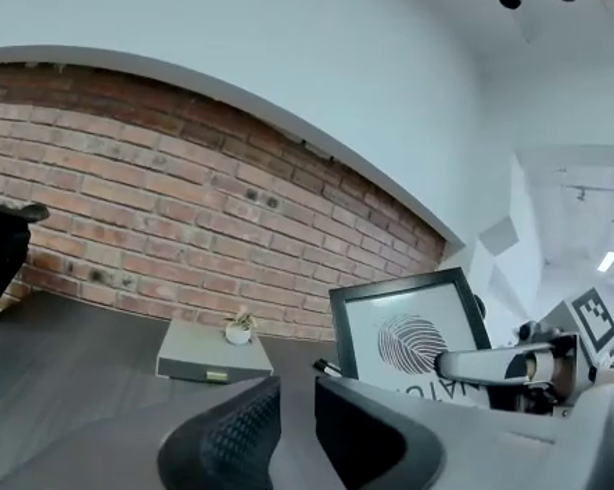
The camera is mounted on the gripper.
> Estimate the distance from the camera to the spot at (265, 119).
about 58.3 cm
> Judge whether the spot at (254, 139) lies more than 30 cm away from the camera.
yes
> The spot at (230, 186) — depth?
about 60.1 cm
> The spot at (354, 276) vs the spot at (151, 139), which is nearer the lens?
the spot at (151, 139)
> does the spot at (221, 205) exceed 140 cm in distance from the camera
no
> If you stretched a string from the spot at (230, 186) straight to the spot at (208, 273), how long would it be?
about 26.9 cm
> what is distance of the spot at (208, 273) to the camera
about 58.0 cm
